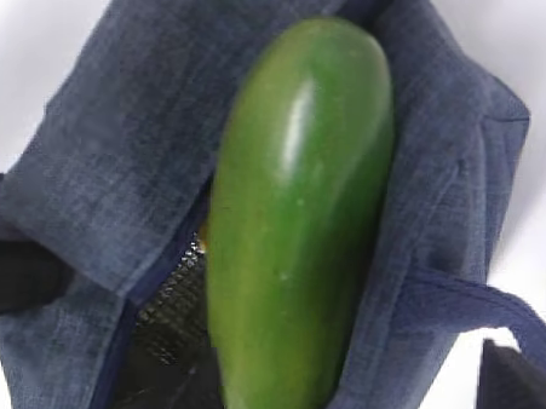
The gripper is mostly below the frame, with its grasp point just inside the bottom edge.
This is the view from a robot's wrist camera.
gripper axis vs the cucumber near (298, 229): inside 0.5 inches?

Nope

